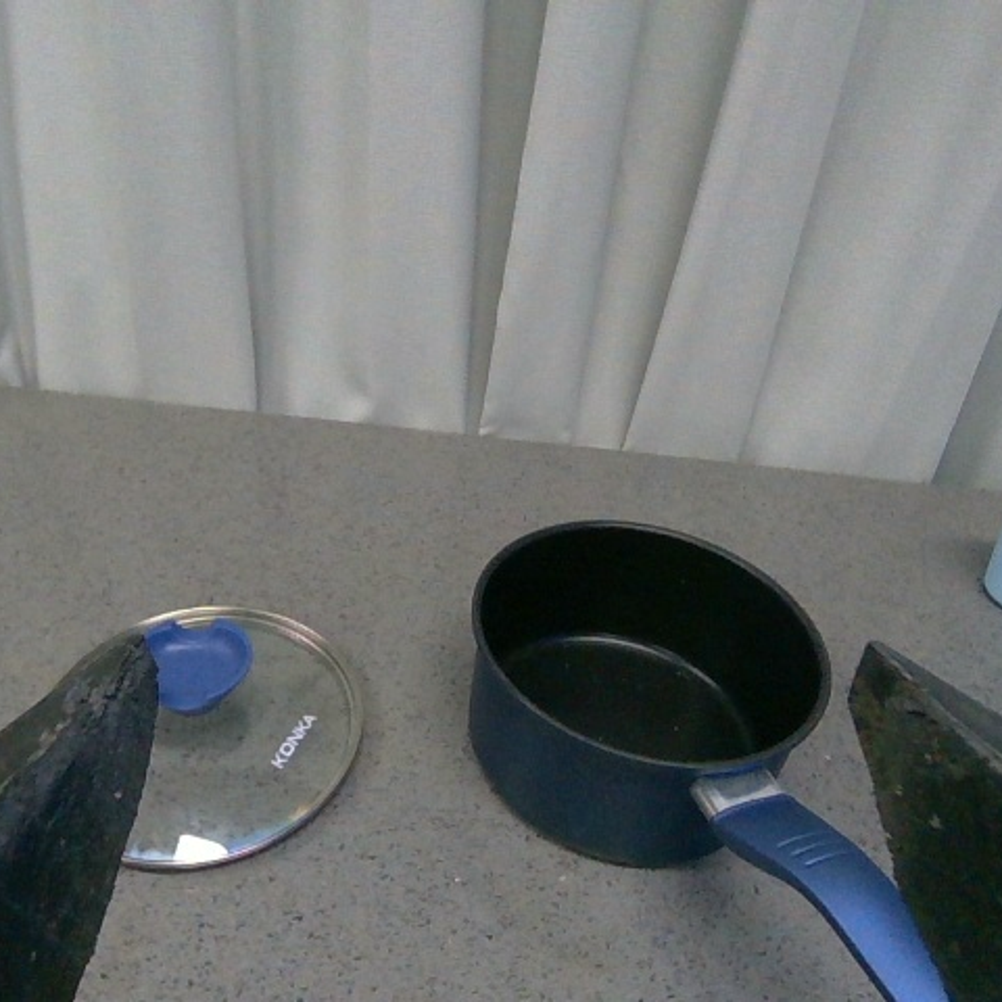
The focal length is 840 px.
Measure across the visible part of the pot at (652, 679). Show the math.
Physical span ≈ 14.2 cm
Edges: (677, 863), (797, 607)
Apparent span = sqrt((797 - 677)^2 + (863 - 607)^2) = 283 px
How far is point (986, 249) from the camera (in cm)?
60.3
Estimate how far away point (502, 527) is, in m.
0.612
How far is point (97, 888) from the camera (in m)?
0.085
